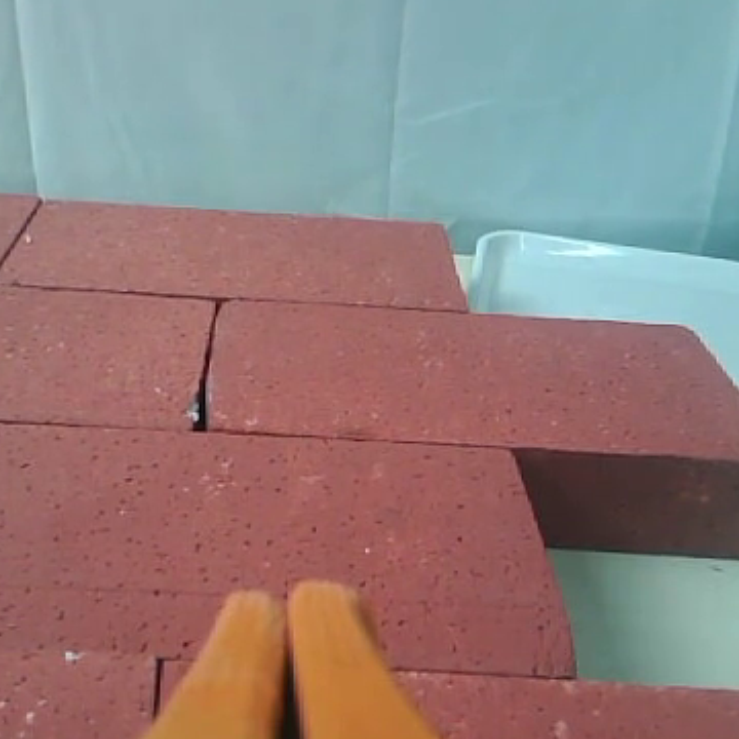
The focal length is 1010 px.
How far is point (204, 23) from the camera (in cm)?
67.2
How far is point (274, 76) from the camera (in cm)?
68.7
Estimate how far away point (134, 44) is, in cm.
68.2
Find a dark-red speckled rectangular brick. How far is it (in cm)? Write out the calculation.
Location: (79, 245)
Edge pixels: (19, 243), (455, 267)
Apparent span = sqrt((455 - 19)^2 + (267 - 243)^2) = 437 px
Actual span ≈ 23.6 cm
Depth = focal length * actual span / apparent span = 1010 * 23.6 / 437 = 54.5 cm
